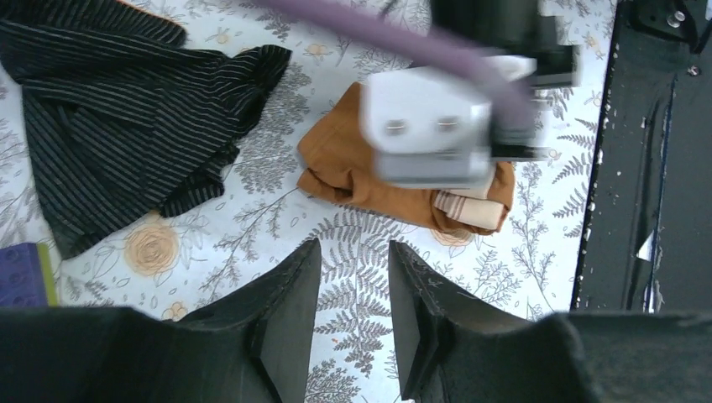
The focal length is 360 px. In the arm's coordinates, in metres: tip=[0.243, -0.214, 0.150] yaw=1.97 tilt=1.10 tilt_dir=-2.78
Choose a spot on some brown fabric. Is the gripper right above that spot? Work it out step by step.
Brown fabric: at (337, 180)
Going straight down, the gripper lands at: (341, 269)
Offset right in the image ~ -0.005 m
Offset up in the image ~ 0.065 m
Image right, in the arm's axes = (cos(yaw), sin(yaw)) = (cos(1.97), sin(1.97)) = (-0.389, 0.921)
Image up, in the arm's axes = (-sin(yaw), cos(yaw)) = (-0.921, -0.389)
Move = offset right * image right + offset up * image up = -0.005 * (-0.389, 0.921) + 0.065 * (-0.921, -0.389) = (-0.058, -0.030) m
New position = tip + move = (0.243, -0.214) + (-0.058, -0.030) = (0.185, -0.244) m
Distance to move = sqrt((-0.058)**2 + (-0.030)**2) = 0.065 m
Lined up (within 0.02 m)? 0.065 >= 0.02, so no
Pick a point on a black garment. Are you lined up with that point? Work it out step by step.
Black garment: at (142, 107)
Going straight down, the gripper lands at: (341, 269)
Offset right in the image ~ -0.153 m
Offset up in the image ~ 0.117 m
Image right, in the arm's axes = (cos(yaw), sin(yaw)) = (cos(1.97), sin(1.97)) = (-0.389, 0.921)
Image up, in the arm's axes = (-sin(yaw), cos(yaw)) = (-0.921, -0.389)
Move = offset right * image right + offset up * image up = -0.153 * (-0.389, 0.921) + 0.117 * (-0.921, -0.389) = (-0.048, -0.186) m
New position = tip + move = (0.243, -0.214) + (-0.048, -0.186) = (0.195, -0.400) m
Distance to move = sqrt((-0.048)**2 + (-0.186)**2) = 0.192 m
Lined up (within 0.02 m)? 0.192 >= 0.02, so no
